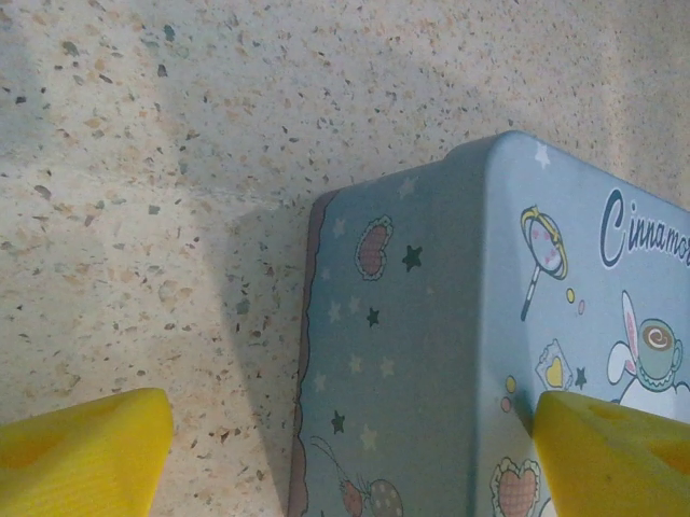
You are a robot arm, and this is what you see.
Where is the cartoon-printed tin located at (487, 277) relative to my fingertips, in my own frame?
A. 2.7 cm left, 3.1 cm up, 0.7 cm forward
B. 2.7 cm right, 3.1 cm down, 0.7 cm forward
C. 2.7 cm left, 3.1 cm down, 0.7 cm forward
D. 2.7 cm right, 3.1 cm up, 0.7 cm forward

D.

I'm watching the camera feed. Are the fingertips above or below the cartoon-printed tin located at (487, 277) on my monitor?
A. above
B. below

B.

